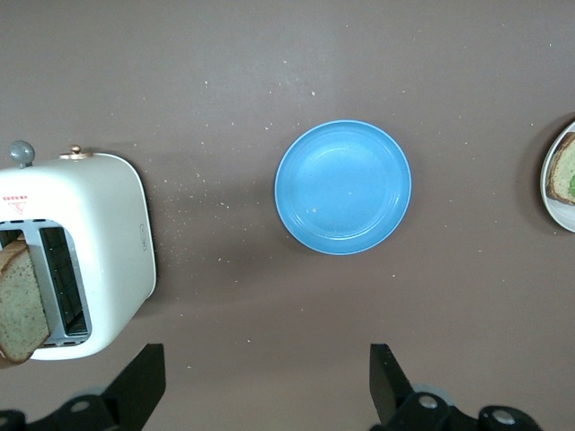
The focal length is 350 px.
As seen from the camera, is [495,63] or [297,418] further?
[297,418]

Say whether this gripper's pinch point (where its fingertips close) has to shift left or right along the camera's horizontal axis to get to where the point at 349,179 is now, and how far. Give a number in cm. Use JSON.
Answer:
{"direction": "right", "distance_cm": 9.8}

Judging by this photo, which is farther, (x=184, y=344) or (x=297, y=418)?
(x=297, y=418)

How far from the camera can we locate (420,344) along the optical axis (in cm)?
60.9

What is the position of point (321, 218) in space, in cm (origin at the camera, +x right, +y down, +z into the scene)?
(4.6, -0.1, 53.0)

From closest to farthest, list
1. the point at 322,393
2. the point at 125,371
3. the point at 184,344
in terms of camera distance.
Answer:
the point at 125,371 → the point at 184,344 → the point at 322,393

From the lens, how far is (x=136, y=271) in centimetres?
45.6

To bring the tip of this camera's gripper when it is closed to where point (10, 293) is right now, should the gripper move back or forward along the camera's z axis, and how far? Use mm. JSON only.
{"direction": "forward", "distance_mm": 169}

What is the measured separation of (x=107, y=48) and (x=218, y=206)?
258mm

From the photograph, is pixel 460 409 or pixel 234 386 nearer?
pixel 234 386

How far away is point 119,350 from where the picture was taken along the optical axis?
581mm

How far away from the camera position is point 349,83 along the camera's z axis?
489 millimetres

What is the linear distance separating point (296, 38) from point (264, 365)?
0.521m

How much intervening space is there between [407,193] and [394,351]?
28.9 cm

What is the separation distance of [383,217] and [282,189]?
15.9cm

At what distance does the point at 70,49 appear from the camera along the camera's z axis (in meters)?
0.458

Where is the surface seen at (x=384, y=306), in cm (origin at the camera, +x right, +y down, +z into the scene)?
(15.9, 14.7, 58.6)

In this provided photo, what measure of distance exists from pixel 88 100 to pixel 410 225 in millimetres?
505

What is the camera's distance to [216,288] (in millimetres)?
560

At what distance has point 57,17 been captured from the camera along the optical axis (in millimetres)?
448

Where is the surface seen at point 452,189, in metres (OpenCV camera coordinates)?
(0.251, -0.047, 0.538)

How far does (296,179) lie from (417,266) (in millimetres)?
247

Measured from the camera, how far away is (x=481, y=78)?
0.496 metres

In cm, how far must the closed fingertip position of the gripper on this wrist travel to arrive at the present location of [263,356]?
46.9

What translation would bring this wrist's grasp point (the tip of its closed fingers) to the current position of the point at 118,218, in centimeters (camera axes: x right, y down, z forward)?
(-19.6, -6.3, 25.0)

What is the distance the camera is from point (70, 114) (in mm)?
479

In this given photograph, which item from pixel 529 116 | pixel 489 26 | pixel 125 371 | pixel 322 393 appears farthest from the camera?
pixel 322 393
